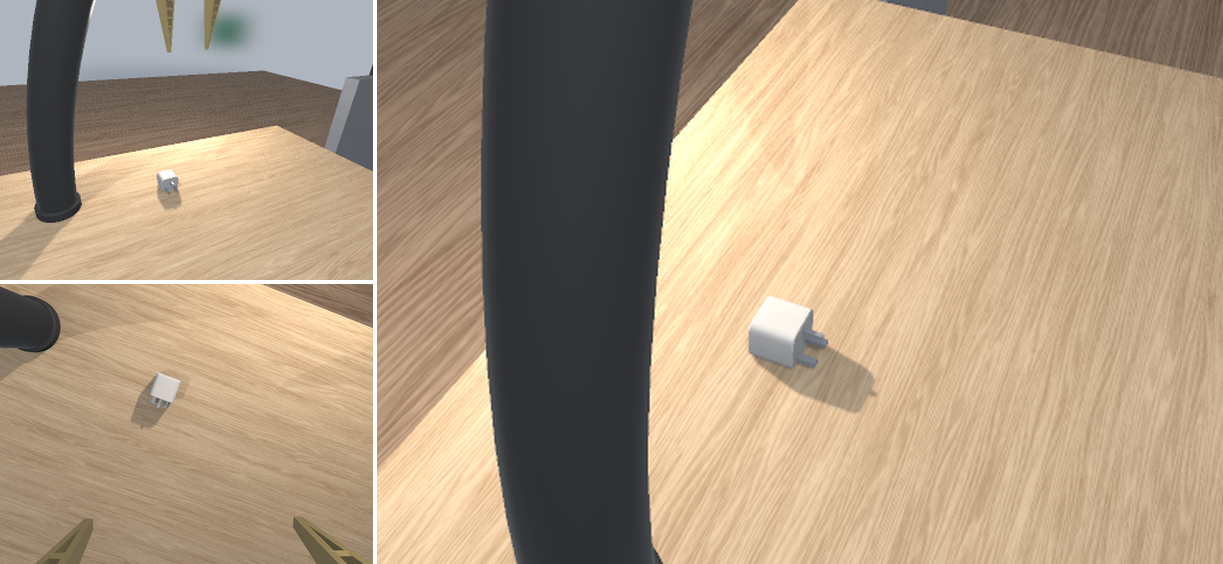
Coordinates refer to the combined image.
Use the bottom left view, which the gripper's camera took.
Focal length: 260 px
How far ahead, along the approach direction, is the plug at (164, 389) from the gripper fingers? Tell me briefly. Something like 291 millimeters.
Left of the end effector or right of it, where's the plug at (164, 389)? Tell me briefly. Left, judging by the image.
Wrist camera view: which way, up or down, to aim the gripper at the plug at (164, 389)? Tell me briefly. Up, in the camera frame.
